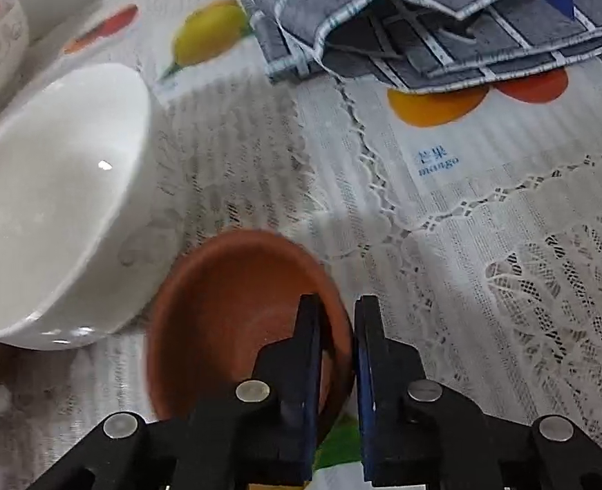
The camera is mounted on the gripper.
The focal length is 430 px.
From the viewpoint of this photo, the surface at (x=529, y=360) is 4.4 inches away.
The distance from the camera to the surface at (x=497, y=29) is 5.9 inches.
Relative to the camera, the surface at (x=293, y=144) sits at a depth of 7.2 inches.
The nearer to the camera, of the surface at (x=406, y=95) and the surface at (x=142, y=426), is the surface at (x=142, y=426).
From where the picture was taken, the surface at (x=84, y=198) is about 7.5 inches away.
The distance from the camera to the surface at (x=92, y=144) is 7.2 inches.
